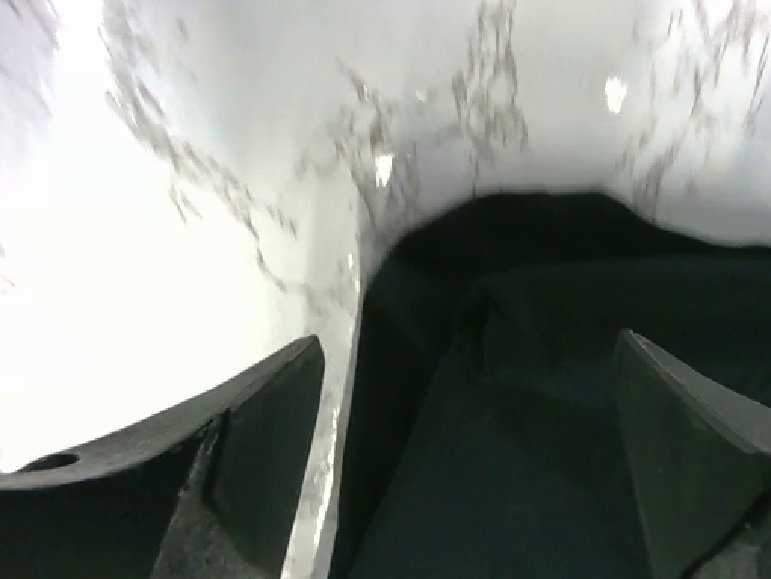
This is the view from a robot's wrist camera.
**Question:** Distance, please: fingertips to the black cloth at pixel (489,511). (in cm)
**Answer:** The black cloth at pixel (489,511) is located 13.1 centimeters from the end effector's fingertips.

